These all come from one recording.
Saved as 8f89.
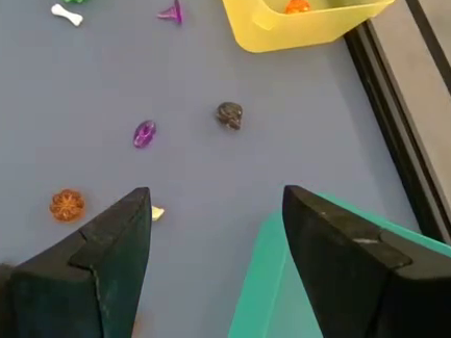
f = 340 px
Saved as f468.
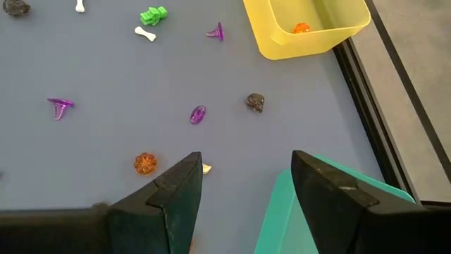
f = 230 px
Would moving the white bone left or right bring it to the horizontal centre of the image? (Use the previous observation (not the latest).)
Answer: Right.
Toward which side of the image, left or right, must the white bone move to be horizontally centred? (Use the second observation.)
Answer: Right.
